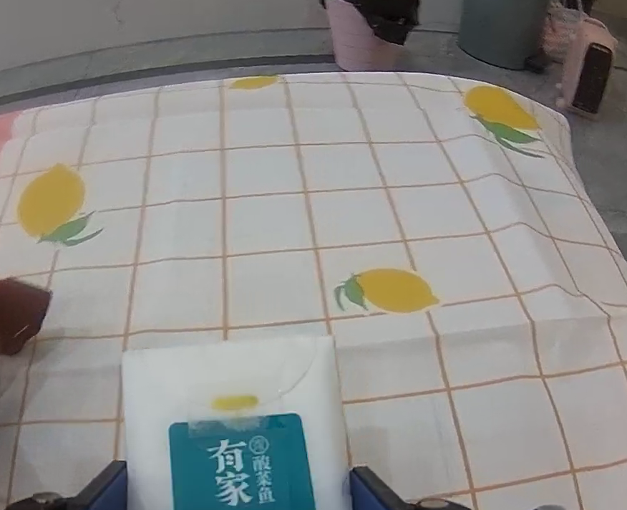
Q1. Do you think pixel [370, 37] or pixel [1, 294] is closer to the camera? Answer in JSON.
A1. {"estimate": "pixel [1, 294]"}

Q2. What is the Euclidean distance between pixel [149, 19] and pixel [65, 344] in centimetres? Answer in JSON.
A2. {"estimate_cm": 135.8}

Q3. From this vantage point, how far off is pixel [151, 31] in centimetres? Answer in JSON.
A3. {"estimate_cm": 137.3}

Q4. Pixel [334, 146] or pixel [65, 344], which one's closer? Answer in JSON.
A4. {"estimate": "pixel [65, 344]"}

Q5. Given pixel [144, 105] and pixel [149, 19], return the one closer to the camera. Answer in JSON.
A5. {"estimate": "pixel [144, 105]"}

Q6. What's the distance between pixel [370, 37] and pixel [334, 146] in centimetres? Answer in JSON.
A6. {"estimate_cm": 91.9}

